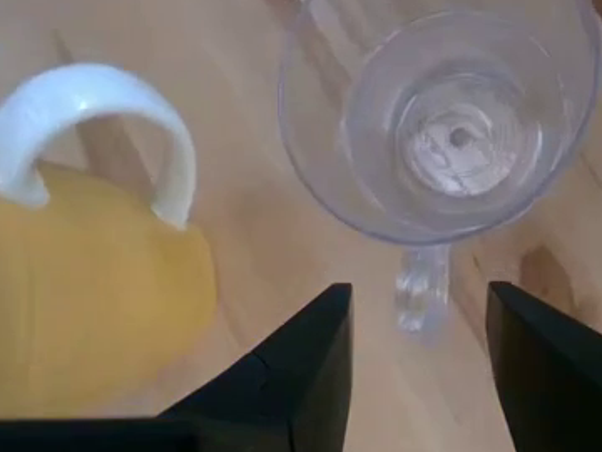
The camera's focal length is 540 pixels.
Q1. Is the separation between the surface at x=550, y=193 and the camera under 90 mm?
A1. no

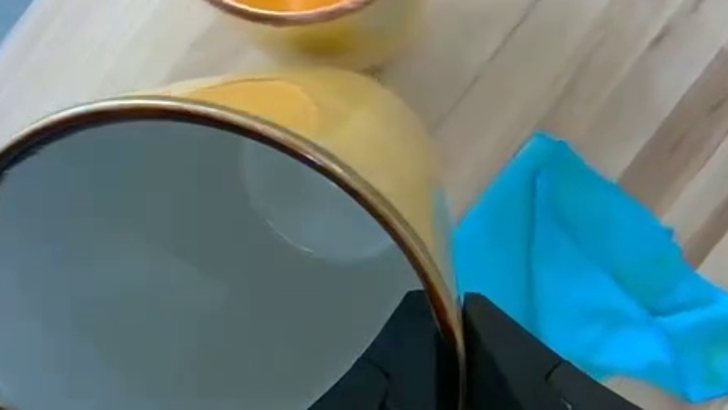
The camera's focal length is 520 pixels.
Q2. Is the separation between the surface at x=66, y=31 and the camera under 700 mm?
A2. yes

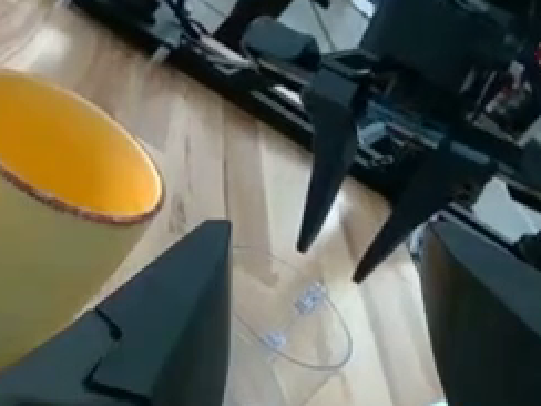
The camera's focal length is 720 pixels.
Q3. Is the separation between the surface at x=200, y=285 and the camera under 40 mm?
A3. no

